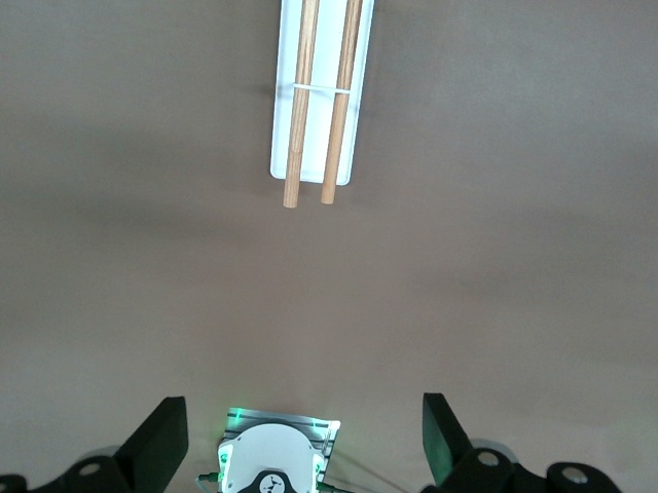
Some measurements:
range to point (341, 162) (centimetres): 52.4
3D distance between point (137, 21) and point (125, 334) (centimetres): 43.9
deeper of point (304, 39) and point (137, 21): point (137, 21)
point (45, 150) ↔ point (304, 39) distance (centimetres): 38.1
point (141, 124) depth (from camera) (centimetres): 50.2
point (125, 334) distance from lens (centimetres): 61.8
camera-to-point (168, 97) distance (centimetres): 49.2
